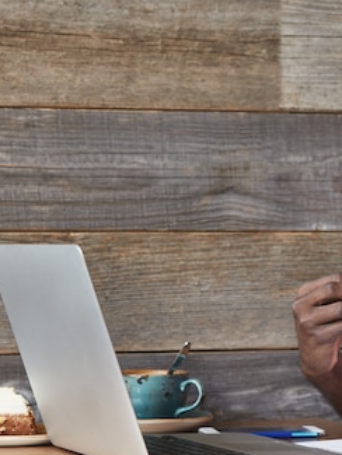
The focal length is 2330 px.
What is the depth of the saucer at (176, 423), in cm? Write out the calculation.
Edge pixels: (140, 429), (213, 417)
Actual size across the view ≈ 8.1 cm
Size in pixels = √((213 − 140)² + (429 − 417)²) = 74 px
Distance = focal length × actual size ÷ size in pixels = 2330 × 8.1 ÷ 74 = 255.0 cm
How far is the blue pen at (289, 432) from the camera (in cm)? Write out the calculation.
Edge pixels: (243, 431), (322, 429)
Actual size across the view ≈ 8.7 cm
Size in pixels = √((322 − 243)² + (431 − 429)²) = 79 px
Distance = focal length × actual size ÷ size in pixels = 2330 × 8.7 ÷ 79 = 256.6 cm
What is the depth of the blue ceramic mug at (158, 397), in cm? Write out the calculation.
Edge pixels: (128, 394), (204, 394)
Actual size across the view ≈ 8.5 cm
Size in pixels = 204 − 128 = 76 px
Distance = focal length × actual size ÷ size in pixels = 2330 × 8.5 ÷ 76 = 260.6 cm
